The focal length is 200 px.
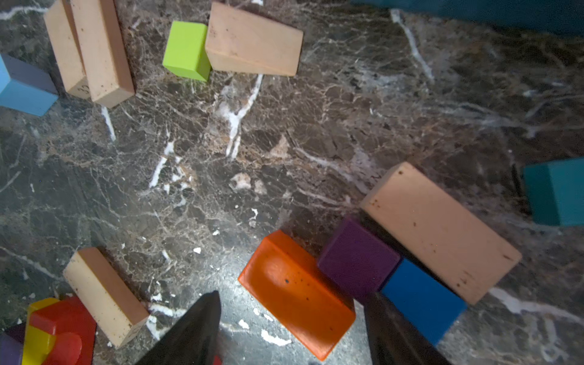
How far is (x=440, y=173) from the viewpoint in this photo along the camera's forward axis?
0.386 ft

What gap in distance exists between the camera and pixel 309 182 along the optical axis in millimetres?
135

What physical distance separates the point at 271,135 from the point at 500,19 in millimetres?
135

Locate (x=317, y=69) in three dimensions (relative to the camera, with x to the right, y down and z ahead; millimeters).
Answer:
(19, -74, 136)

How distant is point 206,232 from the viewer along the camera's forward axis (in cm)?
15.3

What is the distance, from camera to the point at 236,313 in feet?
0.478

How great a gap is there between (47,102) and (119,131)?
3.36 inches

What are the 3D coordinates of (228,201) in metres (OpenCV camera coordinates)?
(-0.044, 0.009, 0.149)

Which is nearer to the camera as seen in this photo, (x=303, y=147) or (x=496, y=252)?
(x=496, y=252)

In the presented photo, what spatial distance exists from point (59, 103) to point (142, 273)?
0.563ft

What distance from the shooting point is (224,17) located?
0.422ft

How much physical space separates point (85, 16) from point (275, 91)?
0.559 ft

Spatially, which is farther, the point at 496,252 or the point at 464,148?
the point at 464,148

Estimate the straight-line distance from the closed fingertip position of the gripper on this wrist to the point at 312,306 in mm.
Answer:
18

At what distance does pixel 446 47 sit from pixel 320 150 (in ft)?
0.296

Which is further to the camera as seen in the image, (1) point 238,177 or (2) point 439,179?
(1) point 238,177

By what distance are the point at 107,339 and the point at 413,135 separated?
0.905ft

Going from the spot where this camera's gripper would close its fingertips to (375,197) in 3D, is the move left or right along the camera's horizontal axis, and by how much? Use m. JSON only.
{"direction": "right", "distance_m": 0.042}

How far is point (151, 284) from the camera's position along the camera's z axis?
163 mm

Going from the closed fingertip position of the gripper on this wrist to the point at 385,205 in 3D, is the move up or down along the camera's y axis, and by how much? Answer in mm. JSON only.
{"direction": "up", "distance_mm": 43}

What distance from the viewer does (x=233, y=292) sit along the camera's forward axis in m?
0.146

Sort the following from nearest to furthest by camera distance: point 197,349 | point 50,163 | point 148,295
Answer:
point 197,349, point 148,295, point 50,163

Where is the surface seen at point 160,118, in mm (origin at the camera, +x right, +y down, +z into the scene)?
(-103, -52, 164)

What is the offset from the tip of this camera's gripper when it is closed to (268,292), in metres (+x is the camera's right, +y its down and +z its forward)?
(-0.012, 0.003, 0.017)

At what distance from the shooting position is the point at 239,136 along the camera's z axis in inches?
5.83

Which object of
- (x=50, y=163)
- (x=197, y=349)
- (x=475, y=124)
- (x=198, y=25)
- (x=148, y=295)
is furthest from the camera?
(x=50, y=163)

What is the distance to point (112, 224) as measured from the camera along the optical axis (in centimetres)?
17.4
